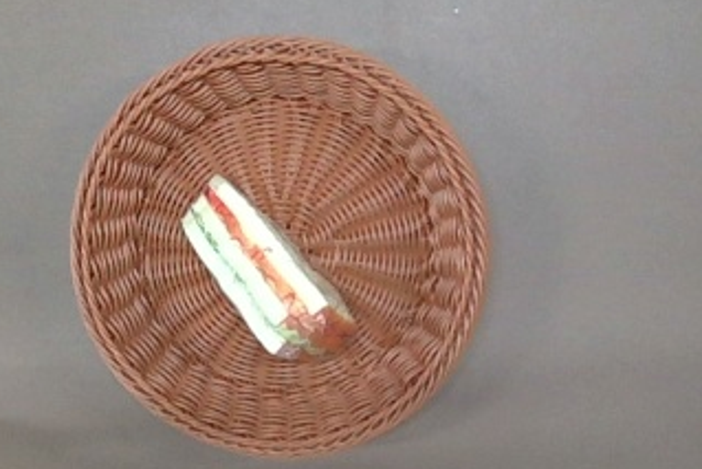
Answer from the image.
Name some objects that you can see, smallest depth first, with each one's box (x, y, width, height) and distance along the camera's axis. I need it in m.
- wrapped sandwich: [183, 176, 174, 181], 0.539 m
- round wicker basket: [70, 37, 416, 419], 0.625 m

